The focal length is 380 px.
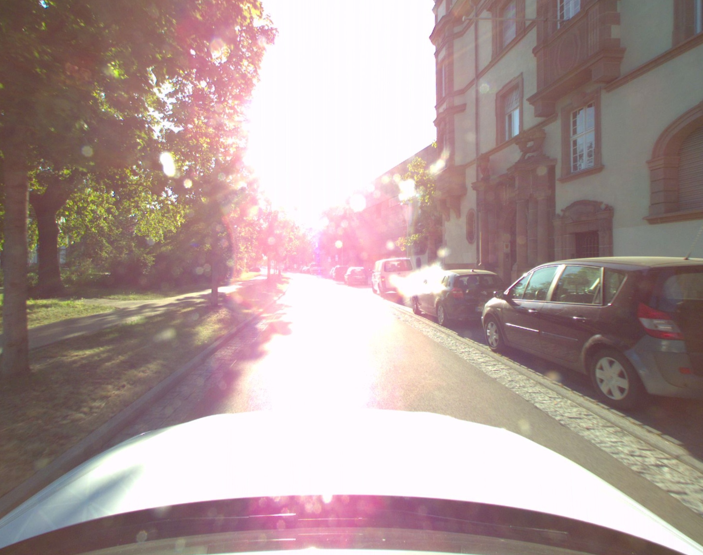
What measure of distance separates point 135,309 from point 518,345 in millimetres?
10789

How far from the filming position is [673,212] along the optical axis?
1028 cm

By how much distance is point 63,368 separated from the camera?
453 centimetres

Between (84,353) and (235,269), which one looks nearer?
(84,353)

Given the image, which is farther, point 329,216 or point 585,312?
point 329,216

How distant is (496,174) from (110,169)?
16.9m

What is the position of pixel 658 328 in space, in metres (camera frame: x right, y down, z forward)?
(3.01, 0.49, 4.07)

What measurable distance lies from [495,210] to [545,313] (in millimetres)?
13490

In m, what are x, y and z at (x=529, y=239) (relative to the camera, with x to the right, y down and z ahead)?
(6.98, -1.54, 15.78)

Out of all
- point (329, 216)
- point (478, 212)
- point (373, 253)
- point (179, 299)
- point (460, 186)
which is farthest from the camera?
point (329, 216)

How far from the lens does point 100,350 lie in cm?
574

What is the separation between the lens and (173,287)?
68.8 ft

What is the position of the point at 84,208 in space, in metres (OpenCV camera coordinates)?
(-13.60, -3.46, 17.95)

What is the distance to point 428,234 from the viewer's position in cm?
3062

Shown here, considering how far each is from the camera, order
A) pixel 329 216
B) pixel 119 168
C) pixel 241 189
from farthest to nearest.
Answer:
pixel 329 216 → pixel 241 189 → pixel 119 168

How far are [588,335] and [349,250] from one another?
69.1 metres

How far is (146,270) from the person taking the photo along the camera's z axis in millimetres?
18364

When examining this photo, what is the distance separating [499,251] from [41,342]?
17016mm

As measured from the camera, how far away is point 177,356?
5890 millimetres

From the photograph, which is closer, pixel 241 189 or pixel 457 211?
pixel 241 189

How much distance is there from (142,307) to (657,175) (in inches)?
608

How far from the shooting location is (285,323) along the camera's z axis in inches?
394

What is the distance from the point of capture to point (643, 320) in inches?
164
